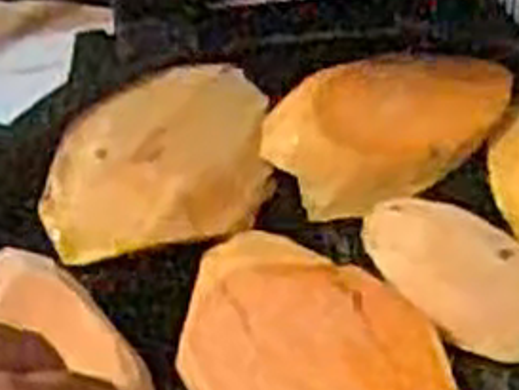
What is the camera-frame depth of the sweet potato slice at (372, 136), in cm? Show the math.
Opposite edges: (270, 164), (509, 70)
True size across the line of sight ≈ 8.5 cm
Apparent size = √((509 − 270)² + (164 − 70)²) = 257 px
Focal length ≈ 1440 px
Depth = focal length × true size / apparent size = 1440 × 8.5 / 257 = 47.6 cm
